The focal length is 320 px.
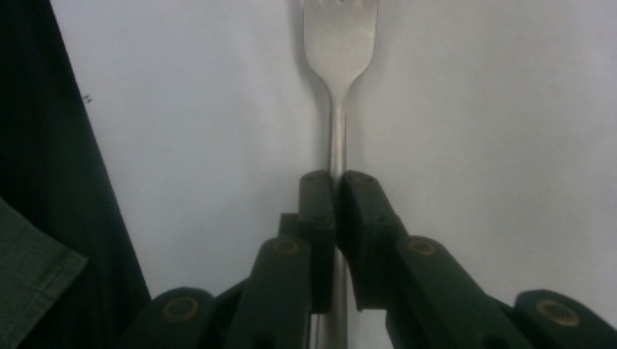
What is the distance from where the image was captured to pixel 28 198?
0.408ft

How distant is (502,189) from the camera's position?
11.9 cm

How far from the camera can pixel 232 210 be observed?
118 mm

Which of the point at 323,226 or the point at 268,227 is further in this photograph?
the point at 268,227

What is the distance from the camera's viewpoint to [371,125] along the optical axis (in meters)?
0.117

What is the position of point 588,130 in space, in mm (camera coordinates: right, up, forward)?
(106, 17, 118)

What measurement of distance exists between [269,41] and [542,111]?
0.104 metres

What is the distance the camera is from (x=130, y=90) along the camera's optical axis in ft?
0.379

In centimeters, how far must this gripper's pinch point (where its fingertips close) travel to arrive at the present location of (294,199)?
1.5

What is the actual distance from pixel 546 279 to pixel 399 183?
0.069 meters

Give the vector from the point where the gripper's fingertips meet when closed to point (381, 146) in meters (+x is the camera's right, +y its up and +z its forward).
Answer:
(0.019, 0.017, 0.005)

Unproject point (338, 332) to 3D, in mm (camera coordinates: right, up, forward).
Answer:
(9, -45, 90)

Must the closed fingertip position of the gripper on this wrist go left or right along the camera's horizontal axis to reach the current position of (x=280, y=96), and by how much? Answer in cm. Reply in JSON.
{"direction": "left", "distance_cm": 1.9}

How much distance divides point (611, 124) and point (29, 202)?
0.743ft

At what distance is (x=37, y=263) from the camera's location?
12.7 centimetres

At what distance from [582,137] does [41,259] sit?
0.216 meters

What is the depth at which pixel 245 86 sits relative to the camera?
0.116m

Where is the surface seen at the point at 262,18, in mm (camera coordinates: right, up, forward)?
(-16, 57, 114)

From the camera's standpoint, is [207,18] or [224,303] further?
[207,18]

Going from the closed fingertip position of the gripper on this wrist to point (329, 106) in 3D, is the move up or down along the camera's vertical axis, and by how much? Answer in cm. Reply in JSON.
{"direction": "up", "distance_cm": 2.8}

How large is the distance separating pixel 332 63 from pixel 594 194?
0.113m

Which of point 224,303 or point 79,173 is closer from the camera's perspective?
point 224,303

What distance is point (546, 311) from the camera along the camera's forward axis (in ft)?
0.177

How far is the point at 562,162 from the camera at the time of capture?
4.67 inches
